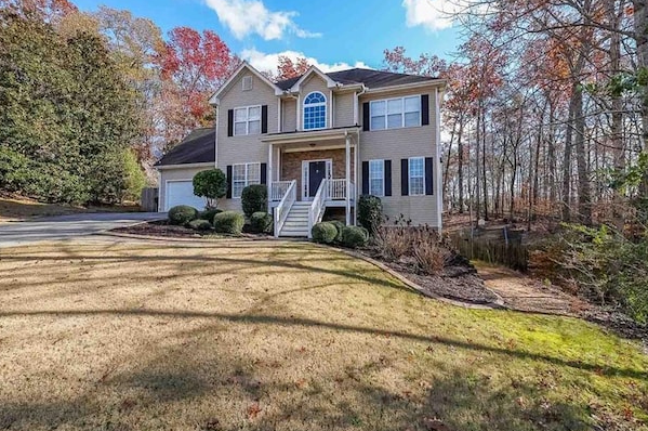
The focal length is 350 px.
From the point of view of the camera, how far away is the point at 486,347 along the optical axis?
4.68m

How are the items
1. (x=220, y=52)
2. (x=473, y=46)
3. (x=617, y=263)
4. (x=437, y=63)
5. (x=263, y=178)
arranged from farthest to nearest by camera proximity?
(x=220, y=52) → (x=437, y=63) → (x=263, y=178) → (x=473, y=46) → (x=617, y=263)

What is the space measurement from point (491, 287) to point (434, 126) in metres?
7.84

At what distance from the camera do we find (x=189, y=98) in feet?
103

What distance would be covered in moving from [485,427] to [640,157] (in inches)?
116

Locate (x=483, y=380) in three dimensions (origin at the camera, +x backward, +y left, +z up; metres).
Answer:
(-3.84, -1.74, -1.80)

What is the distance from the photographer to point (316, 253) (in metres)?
9.13

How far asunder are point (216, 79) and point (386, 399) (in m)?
35.0

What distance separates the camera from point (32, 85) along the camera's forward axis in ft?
63.2

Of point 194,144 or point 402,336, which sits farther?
point 194,144

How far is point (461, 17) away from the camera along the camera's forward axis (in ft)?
20.4

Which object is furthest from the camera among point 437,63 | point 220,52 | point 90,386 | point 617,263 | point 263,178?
point 220,52

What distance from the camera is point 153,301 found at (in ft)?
15.8

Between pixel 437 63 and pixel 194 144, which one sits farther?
pixel 437 63

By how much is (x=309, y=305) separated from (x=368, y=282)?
2.10 meters

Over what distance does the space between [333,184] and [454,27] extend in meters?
9.09

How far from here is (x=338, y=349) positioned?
4153 millimetres

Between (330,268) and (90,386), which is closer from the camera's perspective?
(90,386)

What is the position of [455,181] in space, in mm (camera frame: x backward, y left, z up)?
(-35370, -13413, 3486)

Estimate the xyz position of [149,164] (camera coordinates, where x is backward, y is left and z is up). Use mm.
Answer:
(-30588, 15450, 4572)

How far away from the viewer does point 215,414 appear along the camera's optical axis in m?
2.84

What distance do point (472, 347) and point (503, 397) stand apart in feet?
3.58

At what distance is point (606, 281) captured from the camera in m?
4.80
